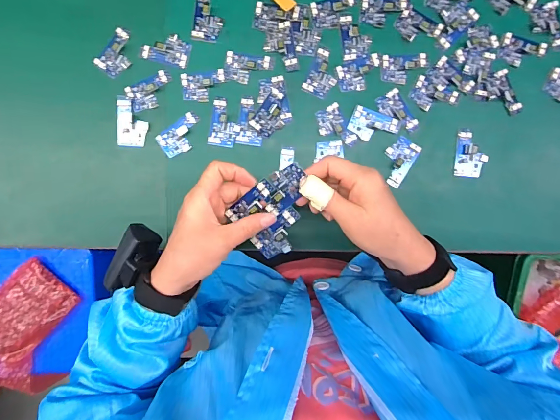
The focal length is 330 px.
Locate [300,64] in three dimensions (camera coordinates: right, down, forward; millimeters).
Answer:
(25, -178, 410)

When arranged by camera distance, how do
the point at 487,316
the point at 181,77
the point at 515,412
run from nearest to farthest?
1. the point at 515,412
2. the point at 487,316
3. the point at 181,77

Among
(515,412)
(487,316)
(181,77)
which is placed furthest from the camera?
(181,77)

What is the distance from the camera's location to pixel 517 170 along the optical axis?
0.42 meters

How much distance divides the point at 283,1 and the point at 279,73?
0.260 ft

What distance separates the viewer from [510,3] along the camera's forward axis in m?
0.42

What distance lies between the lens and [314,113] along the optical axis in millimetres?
414

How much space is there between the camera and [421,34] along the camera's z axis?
0.41 metres

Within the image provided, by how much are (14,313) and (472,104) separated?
0.89 metres

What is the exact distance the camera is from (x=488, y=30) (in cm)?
42.0

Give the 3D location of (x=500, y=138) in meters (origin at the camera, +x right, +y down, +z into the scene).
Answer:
(0.274, -0.089, 0.424)

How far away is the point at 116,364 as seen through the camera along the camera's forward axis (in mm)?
326

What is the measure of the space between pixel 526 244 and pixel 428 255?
21.5cm

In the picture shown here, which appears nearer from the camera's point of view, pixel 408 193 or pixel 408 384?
pixel 408 384

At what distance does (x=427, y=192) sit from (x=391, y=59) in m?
0.17

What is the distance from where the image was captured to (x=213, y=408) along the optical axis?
258mm

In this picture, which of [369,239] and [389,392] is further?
[369,239]

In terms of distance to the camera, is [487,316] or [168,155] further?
[168,155]

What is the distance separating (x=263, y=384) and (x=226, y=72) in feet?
1.12

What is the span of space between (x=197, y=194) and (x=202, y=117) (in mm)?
143

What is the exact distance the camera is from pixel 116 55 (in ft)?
1.31

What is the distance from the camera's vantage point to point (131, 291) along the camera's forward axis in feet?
1.07

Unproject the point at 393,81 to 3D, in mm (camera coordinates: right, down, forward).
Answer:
(140, -159, 418)
